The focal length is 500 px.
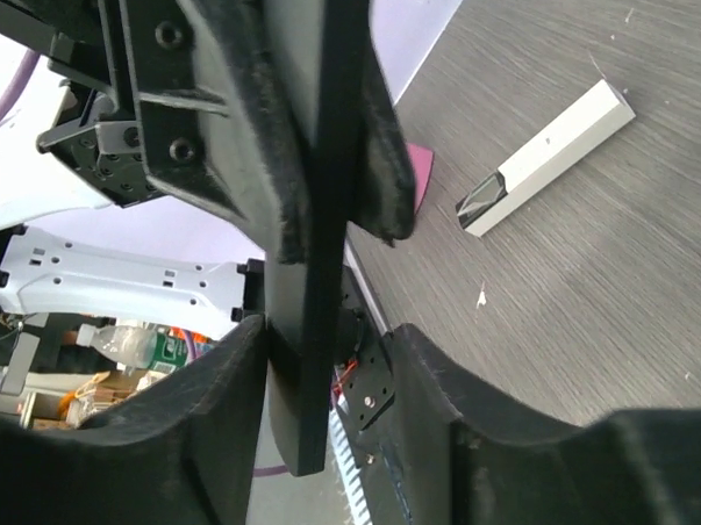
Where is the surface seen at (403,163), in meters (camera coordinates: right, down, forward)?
(0.010, -0.018, 0.092)

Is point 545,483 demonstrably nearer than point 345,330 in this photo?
Yes

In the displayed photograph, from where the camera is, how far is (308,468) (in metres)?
0.14

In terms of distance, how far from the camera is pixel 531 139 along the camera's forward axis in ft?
1.31

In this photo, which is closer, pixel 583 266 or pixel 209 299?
pixel 583 266

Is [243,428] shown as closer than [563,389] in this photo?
Yes

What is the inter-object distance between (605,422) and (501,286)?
392 mm

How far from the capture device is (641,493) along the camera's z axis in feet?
0.10

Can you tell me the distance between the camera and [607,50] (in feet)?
1.30

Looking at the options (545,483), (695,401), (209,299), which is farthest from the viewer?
(209,299)

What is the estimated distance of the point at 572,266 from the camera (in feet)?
1.19

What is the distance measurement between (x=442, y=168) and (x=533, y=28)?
15.3cm

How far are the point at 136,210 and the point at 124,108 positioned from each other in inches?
24.68

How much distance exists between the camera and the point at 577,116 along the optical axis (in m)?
0.37

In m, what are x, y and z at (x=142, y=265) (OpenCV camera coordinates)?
(-0.182, 0.003, 0.435)

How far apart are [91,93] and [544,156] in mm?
309

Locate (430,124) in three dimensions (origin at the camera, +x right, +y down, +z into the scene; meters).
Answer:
(0.090, -0.154, 0.568)

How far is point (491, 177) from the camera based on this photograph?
0.42 m

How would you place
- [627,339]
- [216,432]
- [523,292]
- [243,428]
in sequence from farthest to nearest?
[523,292] → [627,339] → [243,428] → [216,432]

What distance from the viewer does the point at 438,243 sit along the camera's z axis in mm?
495

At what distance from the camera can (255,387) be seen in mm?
110

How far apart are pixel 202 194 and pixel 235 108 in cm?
3.2

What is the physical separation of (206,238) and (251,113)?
728 mm
